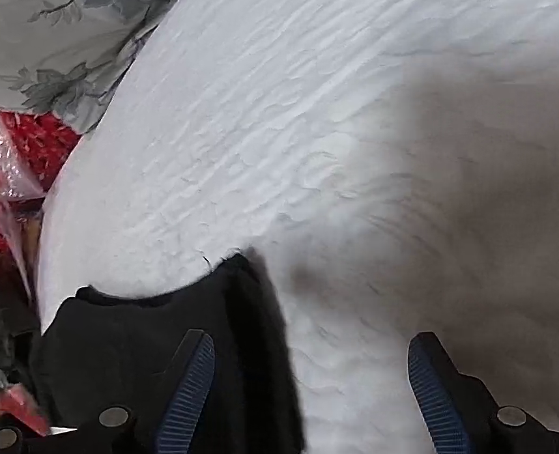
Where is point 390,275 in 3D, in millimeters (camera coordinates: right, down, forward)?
(39, 17, 136)

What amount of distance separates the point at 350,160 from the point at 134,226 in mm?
220

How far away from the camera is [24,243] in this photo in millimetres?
864

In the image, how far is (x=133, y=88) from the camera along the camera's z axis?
40.6cm

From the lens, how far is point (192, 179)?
257mm

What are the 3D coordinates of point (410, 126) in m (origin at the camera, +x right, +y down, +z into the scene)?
(0.047, -0.036, 0.136)

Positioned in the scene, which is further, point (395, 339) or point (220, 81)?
point (220, 81)

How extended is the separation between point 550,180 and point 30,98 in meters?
0.613

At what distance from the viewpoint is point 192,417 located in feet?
0.292

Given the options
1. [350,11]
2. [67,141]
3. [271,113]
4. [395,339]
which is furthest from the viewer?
[67,141]

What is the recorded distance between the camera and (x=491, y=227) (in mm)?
109

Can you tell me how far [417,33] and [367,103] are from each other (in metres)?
0.036

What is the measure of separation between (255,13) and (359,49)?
0.109m

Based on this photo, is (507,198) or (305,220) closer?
(507,198)

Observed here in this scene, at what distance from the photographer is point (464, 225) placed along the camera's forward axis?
4.58 inches

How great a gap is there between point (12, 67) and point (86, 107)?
0.139 metres

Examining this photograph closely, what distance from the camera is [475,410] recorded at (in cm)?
7.1

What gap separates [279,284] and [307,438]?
0.070m

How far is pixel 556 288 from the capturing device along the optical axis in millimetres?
91

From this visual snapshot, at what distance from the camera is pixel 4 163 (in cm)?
75.1

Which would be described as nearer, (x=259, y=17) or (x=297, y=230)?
(x=297, y=230)

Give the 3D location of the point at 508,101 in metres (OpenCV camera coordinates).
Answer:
(0.072, -0.040, 0.107)

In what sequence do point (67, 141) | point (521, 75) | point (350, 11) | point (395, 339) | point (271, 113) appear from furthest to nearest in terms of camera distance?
point (67, 141) → point (271, 113) → point (350, 11) → point (395, 339) → point (521, 75)
